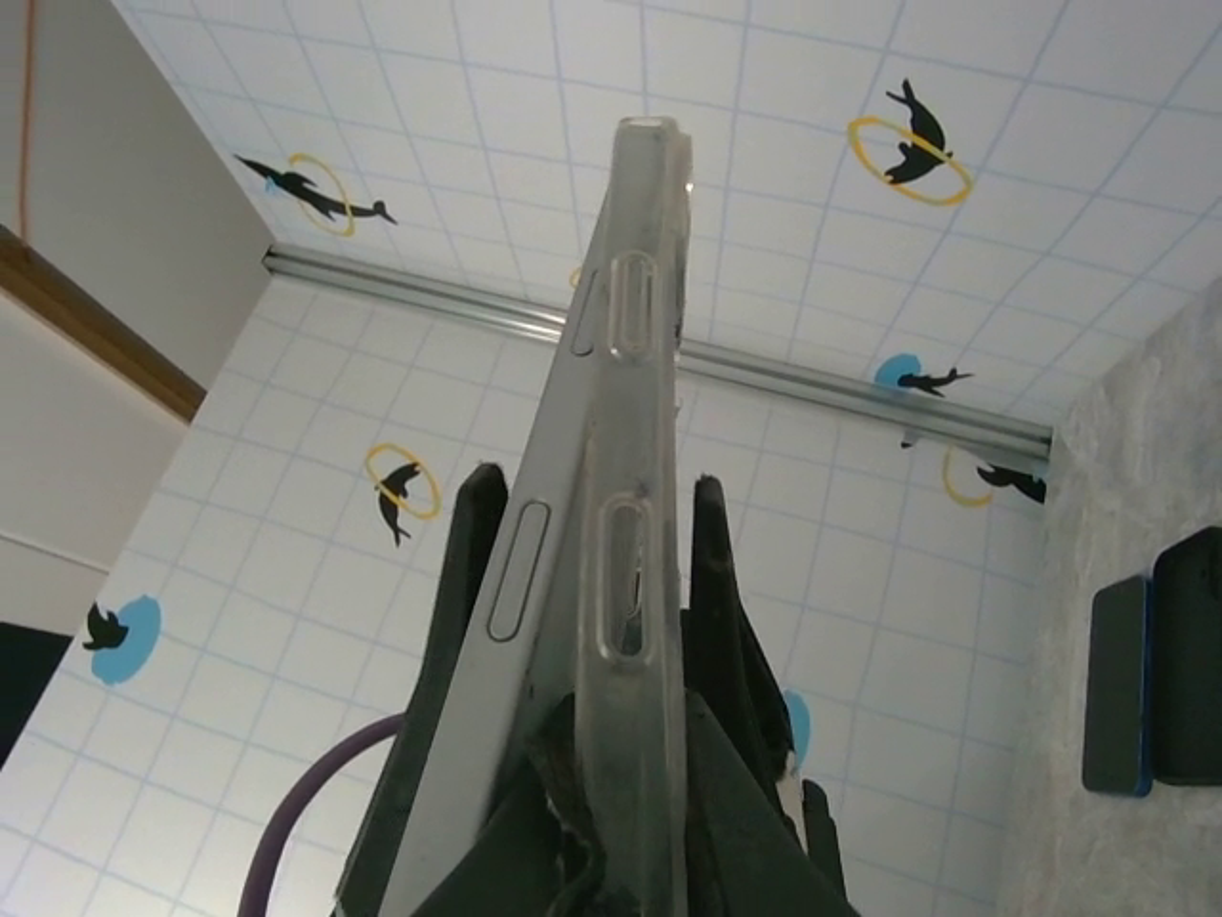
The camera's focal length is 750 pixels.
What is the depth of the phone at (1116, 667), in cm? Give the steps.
Real span ≈ 14.6 cm
Endpoints: (1116, 583), (1116, 793)
Span in pixels = 793 - 583 = 210 px
Distance from the camera = focal length × real span / span in pixels = 750 × 14.6 / 210 = 52.1 cm
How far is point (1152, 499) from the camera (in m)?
0.547
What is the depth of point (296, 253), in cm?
94.1
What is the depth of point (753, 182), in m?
0.620
